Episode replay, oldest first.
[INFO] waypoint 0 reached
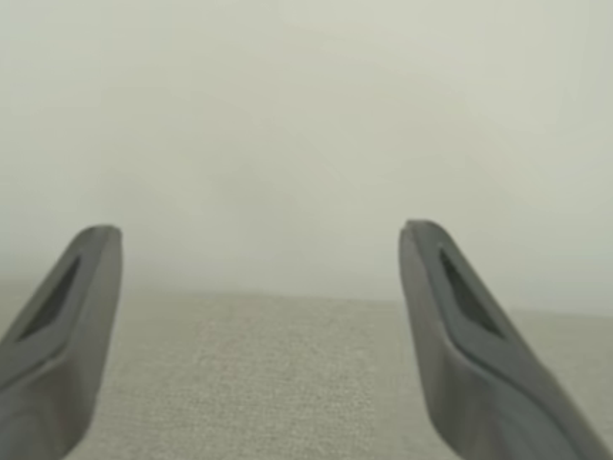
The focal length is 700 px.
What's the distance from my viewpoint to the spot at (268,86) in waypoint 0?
Roughly 58.6 cm
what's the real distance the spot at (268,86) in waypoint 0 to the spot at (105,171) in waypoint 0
Roughly 17.7 cm
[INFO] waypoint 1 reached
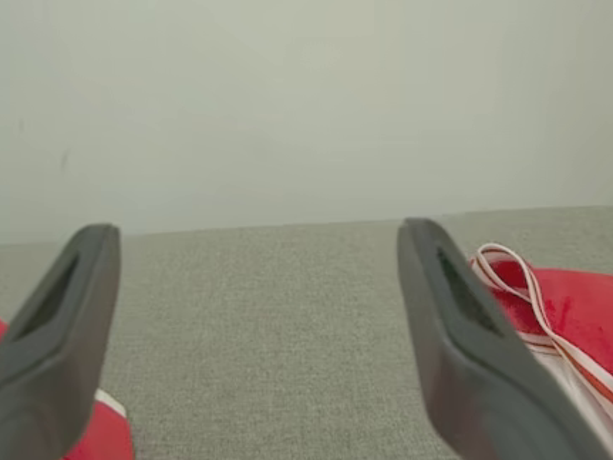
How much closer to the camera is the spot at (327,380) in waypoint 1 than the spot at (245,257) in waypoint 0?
32.3 cm
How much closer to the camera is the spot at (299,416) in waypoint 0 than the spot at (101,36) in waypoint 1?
26.2 cm
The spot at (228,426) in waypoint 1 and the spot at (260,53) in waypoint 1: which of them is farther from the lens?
The spot at (260,53) in waypoint 1
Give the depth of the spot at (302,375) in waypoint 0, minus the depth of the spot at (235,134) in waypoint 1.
-27.1 cm
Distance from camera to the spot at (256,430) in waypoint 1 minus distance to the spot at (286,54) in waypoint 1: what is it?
Roughly -31.5 cm
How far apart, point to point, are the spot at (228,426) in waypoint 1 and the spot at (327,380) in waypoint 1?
Roughly 5.2 cm
